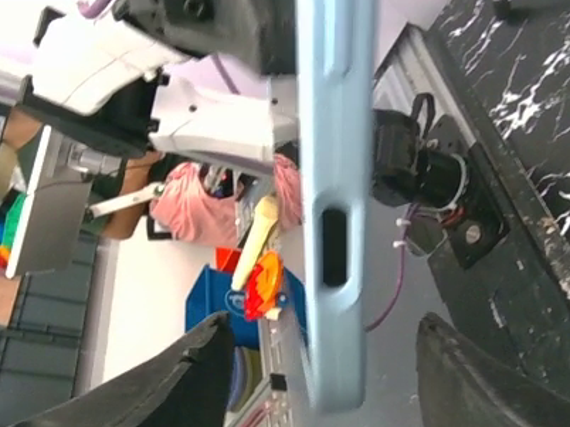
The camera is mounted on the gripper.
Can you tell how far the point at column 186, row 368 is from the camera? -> The camera is 10.0cm from the point at column 186, row 368.
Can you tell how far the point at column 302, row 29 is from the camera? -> The camera is 8.4cm from the point at column 302, row 29.
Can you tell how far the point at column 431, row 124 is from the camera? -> The camera is 68.6cm from the point at column 431, row 124.
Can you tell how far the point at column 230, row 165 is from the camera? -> The camera is 63.1cm from the point at column 230, row 165.
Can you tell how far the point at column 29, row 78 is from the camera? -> The camera is 47.9cm from the point at column 29, row 78.
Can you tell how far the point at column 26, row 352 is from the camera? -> The camera is 227.5cm from the point at column 26, row 352.
